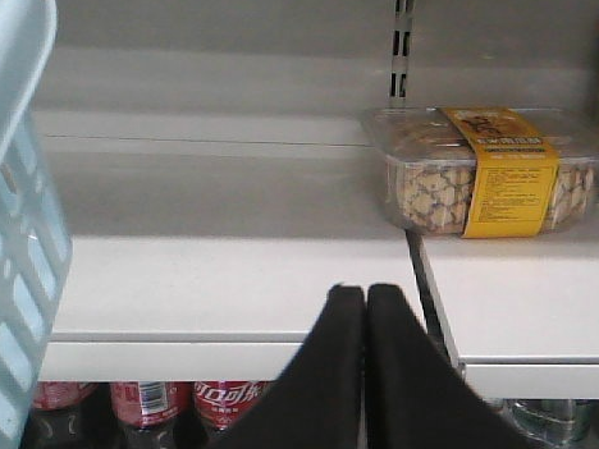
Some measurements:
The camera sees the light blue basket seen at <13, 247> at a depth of 205 mm.
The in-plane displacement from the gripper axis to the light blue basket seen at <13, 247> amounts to 114 mm left and 25 mm down.
